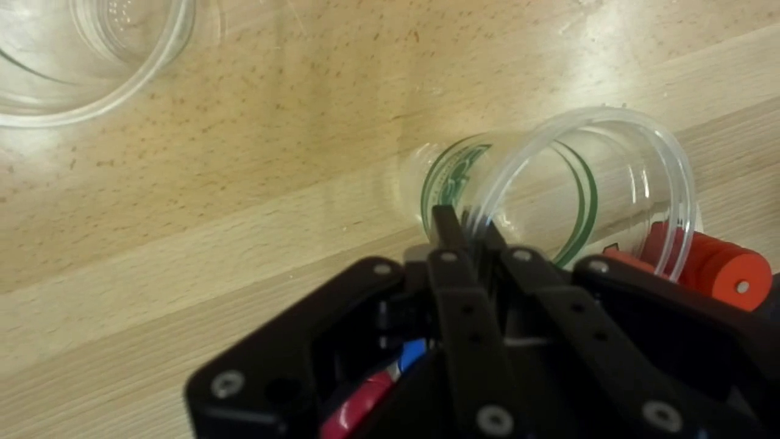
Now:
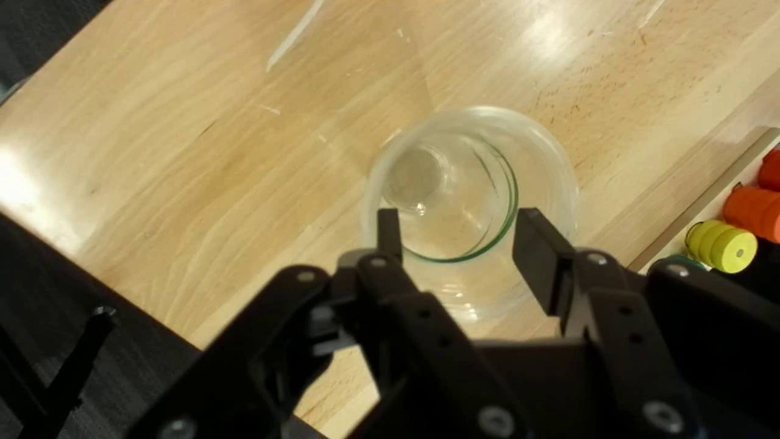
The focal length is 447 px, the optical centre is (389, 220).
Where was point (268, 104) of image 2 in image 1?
out of view
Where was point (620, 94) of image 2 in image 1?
[503, 40]
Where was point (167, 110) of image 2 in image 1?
out of view
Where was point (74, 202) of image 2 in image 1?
out of view
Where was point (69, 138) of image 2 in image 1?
out of view
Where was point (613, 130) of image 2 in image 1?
[482, 83]
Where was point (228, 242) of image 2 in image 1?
out of view
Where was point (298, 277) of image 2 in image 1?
on the gripper
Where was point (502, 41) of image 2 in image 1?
out of view
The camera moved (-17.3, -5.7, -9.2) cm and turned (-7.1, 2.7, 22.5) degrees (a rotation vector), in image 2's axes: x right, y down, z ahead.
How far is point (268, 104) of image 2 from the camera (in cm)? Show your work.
Same point in image 1: out of view, so can't triangulate
Depth ≈ 28.3 cm
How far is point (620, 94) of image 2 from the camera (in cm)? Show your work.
Same point in image 1: (503, 40)
Lens distortion: small
Without the rotation = (503, 40) rotated by (7.1, -2.7, -22.5) degrees = (395, -54)
Disparity in x = 395 − 620 = -225 px
Pixels from centre = 395 − 389 = 6 px
Depth = (focal length × move right − pixels from centre × move ahead) / disparity = (447 × (-17.3) − 6 × (-9.2)) / (-225) = (-7733.1 − (-55.2)) / (-225) = -7677.9 / (-225) = 34.1 cm
